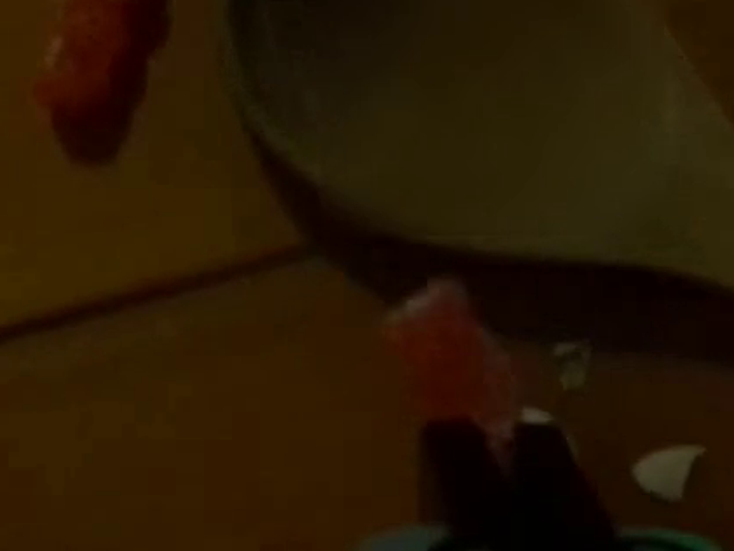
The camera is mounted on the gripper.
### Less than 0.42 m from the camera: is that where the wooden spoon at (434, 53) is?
Yes

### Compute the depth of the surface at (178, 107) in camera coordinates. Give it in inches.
About 8.2 in

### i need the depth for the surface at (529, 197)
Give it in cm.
About 20.7 cm

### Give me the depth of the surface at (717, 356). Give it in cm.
About 21.8 cm

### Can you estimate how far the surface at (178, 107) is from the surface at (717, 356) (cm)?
About 9.8 cm

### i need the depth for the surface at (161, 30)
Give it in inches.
About 8.1 in

